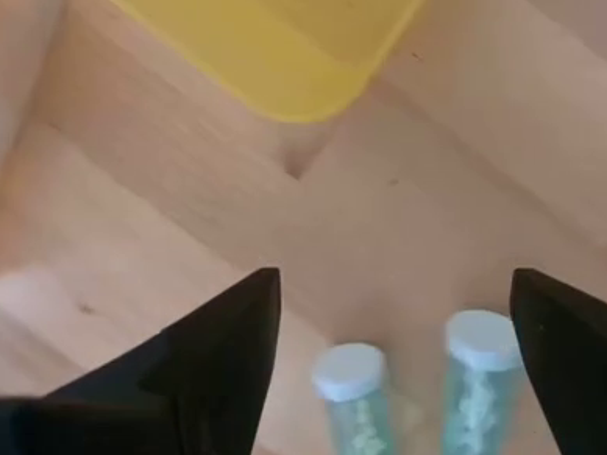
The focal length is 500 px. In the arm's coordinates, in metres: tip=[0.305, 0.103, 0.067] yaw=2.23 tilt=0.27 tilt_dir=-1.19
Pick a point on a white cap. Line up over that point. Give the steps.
White cap: pixel (350, 368)
Where the gripper would land: (439, 195)
Gap right in the picture ≈ -0.028 m
Gap up in the picture ≈ -0.064 m
Picture right, in the arm's axes = (cos(yaw), sin(yaw)) = (cos(2.23), sin(2.23)) = (-0.612, 0.790)
Picture up, in the arm's axes = (-sin(yaw), cos(yaw)) = (-0.790, -0.612)
Move = gap right × picture right + gap up × picture up = -0.028 × (-0.612, 0.790) + (-0.064) × (-0.790, -0.612) = (0.068, 0.017) m
Target = tip + move = (0.305, 0.103) + (0.068, 0.017) = (0.373, 0.120) m
Distance to move = √(0.068² + 0.017²) = 0.070 m
Lined up to begin with (within 0.02 m)? 0.070 ≥ 0.02, so no
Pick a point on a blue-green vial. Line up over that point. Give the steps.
Blue-green vial: pixel (486, 376)
Where the gripper would land: (439, 195)
Gap right in the picture ≈ 0.020 m
Gap up in the picture ≈ -0.059 m
Picture right, in the arm's axes = (cos(yaw), sin(yaw)) = (cos(2.23), sin(2.23)) = (-0.612, 0.790)
Picture up, in the arm's axes = (-sin(yaw), cos(yaw)) = (-0.790, -0.612)
Move = gap right × picture right + gap up × picture up = 0.020 × (-0.612, 0.790) + (-0.059) × (-0.790, -0.612) = (0.034, 0.052) m
Target = tip + move = (0.305, 0.103) + (0.034, 0.052) = (0.339, 0.155) m
Distance to move = √(0.034² + 0.052²) = 0.062 m
Lined up to begin with (within 0.02 m)? 0.062 ≥ 0.02, so no
